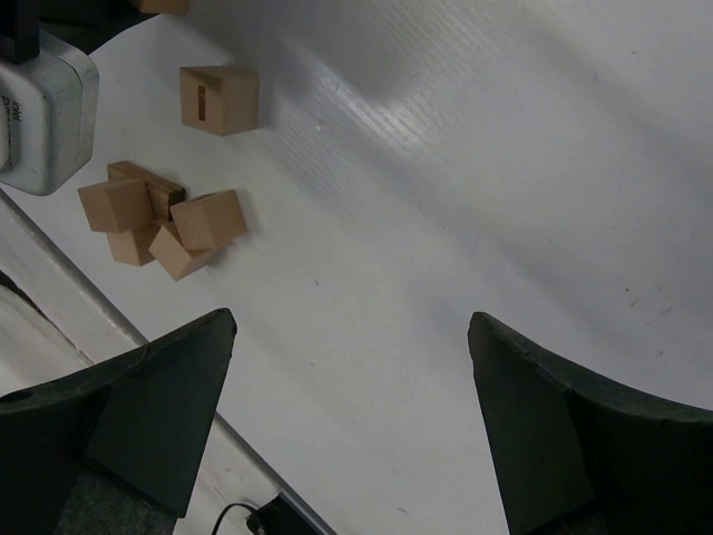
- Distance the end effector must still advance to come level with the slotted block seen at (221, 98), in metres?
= 0.129
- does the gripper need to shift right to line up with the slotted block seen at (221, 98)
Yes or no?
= No.
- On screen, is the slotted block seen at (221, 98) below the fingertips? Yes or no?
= No.
